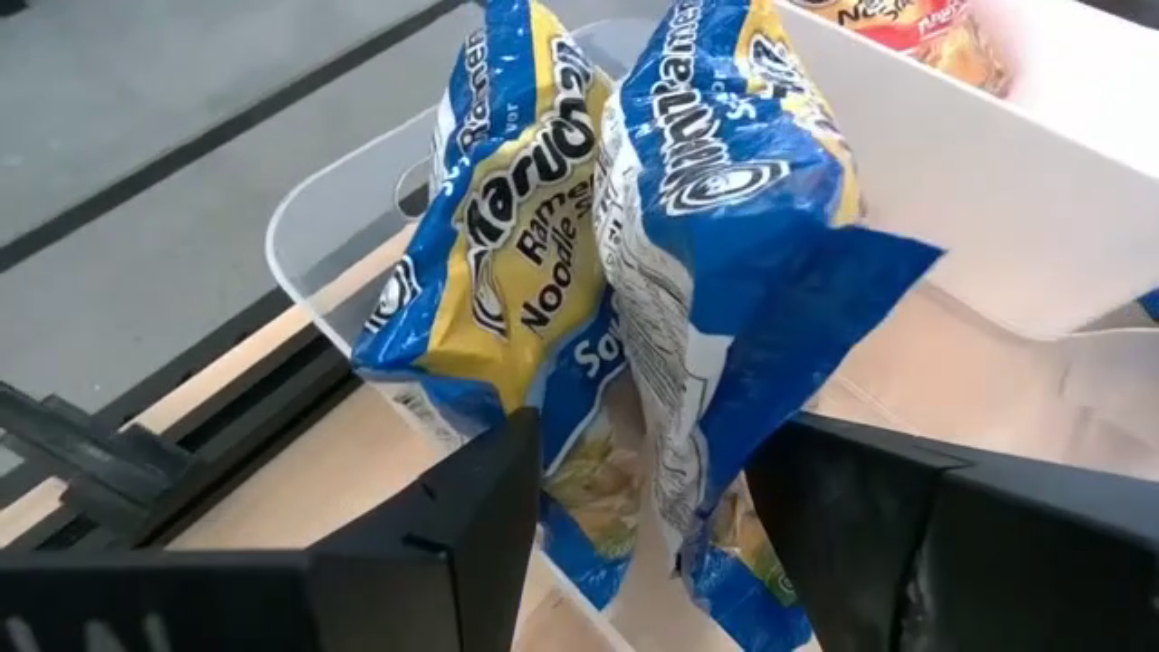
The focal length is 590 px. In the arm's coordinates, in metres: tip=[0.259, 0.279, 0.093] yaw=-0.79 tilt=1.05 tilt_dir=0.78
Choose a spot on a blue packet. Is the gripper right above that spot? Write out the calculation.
Blue packet: at (725, 270)
Spot straight below the gripper: (639, 433)
Gap right in the image ≈ 0.006 m
Gap up in the image ≈ -0.005 m, after correcting for the viewing angle (in raw pixels, the point is above the landing spot)
Image right, in the arm's axes = (cos(yaw), sin(yaw)) = (cos(-0.79), sin(-0.79)) = (0.704, -0.710)
Image up, in the arm's axes = (-sin(yaw), cos(yaw)) = (0.710, 0.704)
Move = gap right · image right + gap up · image up = 0.006 · (0.704, -0.710) + (-0.005) · (0.710, 0.704) = (0.001, -0.008) m
New position = tip + move = (0.259, 0.279) + (0.001, -0.008) = (0.260, 0.271) m
Distance to move = √(0.001² + (-0.008)²) = 0.008 m
Lined up (within 0.02 m)? 0.008 < 0.02, so yes
